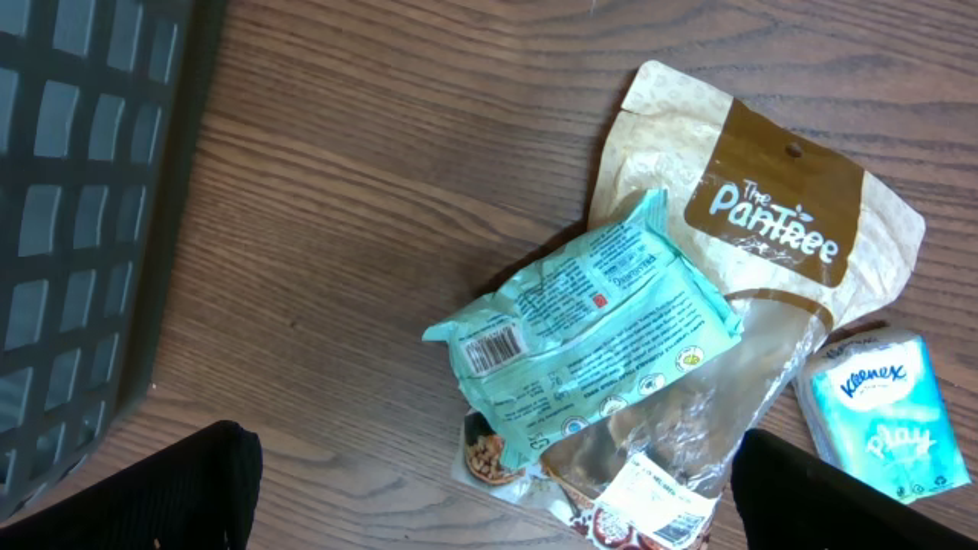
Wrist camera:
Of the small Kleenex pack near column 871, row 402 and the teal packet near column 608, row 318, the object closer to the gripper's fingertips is the teal packet.
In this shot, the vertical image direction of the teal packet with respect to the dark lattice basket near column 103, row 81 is down.
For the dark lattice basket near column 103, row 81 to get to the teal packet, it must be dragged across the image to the right.
